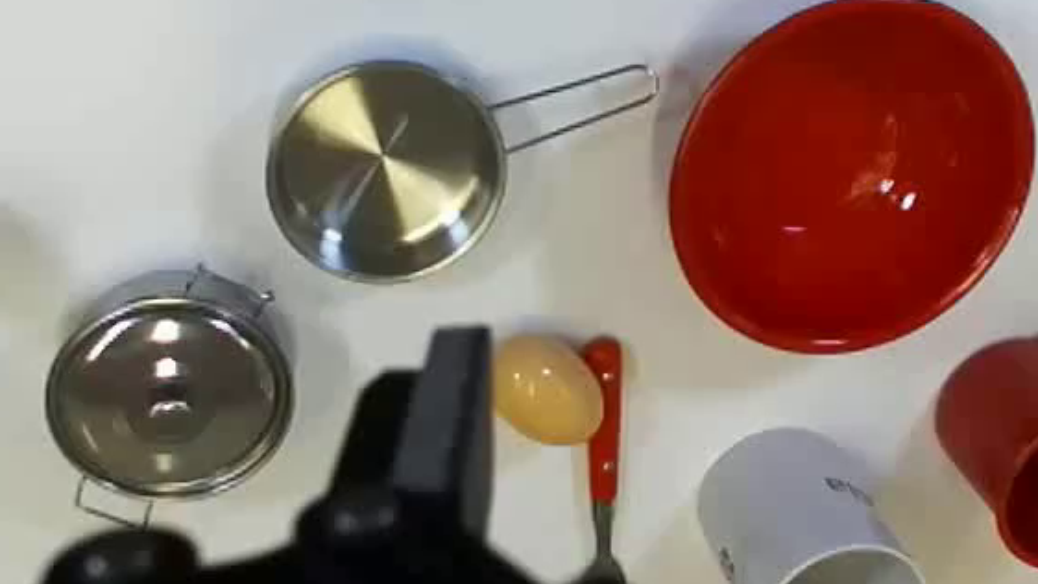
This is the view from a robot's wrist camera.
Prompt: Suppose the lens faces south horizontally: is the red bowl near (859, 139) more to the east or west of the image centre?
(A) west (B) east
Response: (A)

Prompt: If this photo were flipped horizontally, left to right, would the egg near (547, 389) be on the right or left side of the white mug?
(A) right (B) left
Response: (A)

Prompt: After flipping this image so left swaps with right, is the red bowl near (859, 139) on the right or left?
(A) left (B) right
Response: (A)

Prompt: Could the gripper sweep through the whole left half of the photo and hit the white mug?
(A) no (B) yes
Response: (A)

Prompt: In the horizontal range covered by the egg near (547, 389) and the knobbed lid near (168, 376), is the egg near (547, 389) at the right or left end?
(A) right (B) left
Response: (A)

